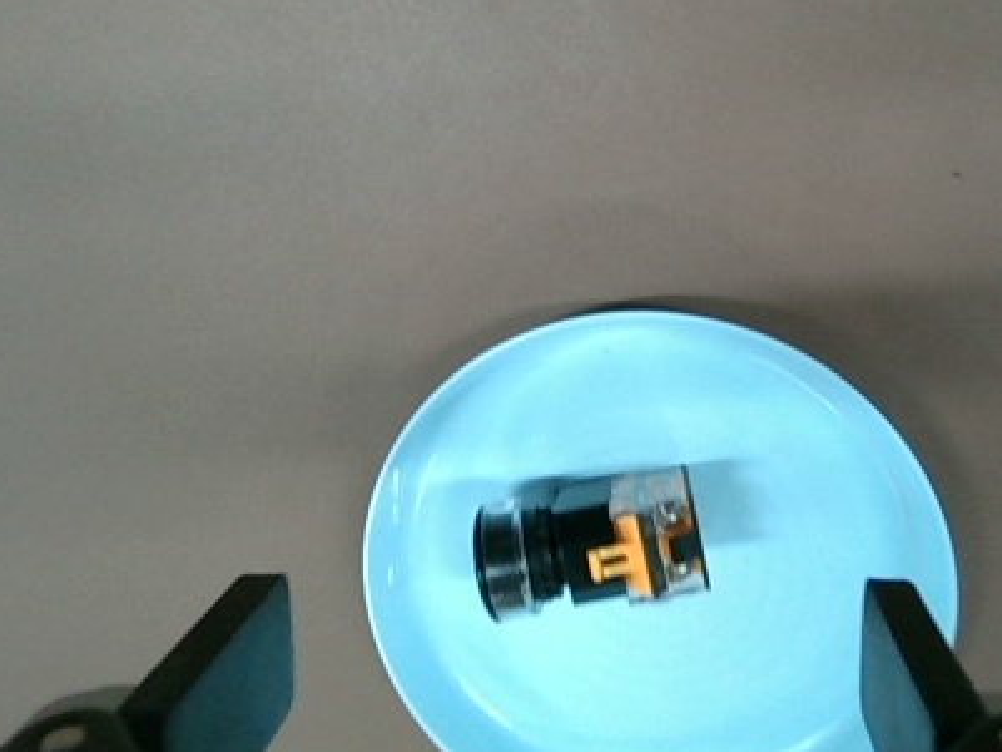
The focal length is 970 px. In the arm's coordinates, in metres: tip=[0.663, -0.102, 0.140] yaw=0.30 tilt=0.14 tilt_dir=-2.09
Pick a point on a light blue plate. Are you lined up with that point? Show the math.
Light blue plate: at (692, 723)
Going straight down, the gripper lands at: (648, 385)
Error right in the picture ~ 0.012 m
Error up in the picture ~ -0.121 m
Picture right, in the arm's axes = (cos(yaw), sin(yaw)) = (cos(0.30), sin(0.30)) = (0.955, 0.296)
Picture up, in the arm's axes = (-sin(yaw), cos(yaw)) = (-0.296, 0.955)
Move = error right * picture right + error up * picture up = 0.012 * (0.955, 0.296) + (-0.121) * (-0.296, 0.955) = (0.047, -0.112) m
New position = tip + move = (0.663, -0.102) + (0.047, -0.112) = (0.710, -0.214) m
Distance to move = sqrt(0.047**2 + (-0.112)**2) = 0.121 m
Lined up (within 0.02 m)? 0.121 >= 0.02, so no
